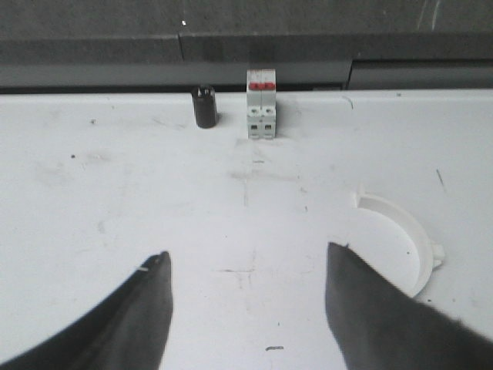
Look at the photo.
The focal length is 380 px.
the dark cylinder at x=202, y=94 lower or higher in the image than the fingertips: higher
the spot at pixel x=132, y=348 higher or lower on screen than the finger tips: lower
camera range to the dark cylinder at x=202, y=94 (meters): 0.47
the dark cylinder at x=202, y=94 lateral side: left
